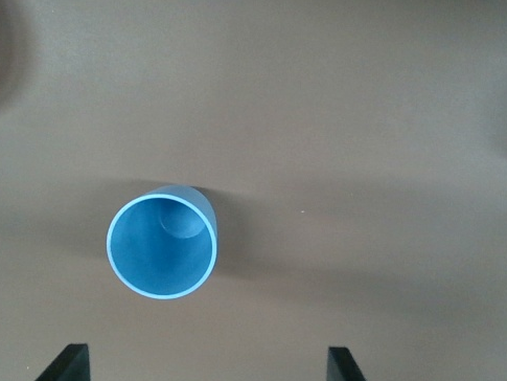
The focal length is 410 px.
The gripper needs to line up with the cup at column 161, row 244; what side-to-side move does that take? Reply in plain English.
The left/right displacement of the cup at column 161, row 244 relative to the tool tip is 5.9cm left.

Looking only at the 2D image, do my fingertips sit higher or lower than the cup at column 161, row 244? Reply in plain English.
The fingertips are lower in the 2D image.

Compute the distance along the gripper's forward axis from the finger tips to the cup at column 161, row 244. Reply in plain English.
The remaining forward travel before the fingers are even with the cup at column 161, row 244 is 21.2cm.

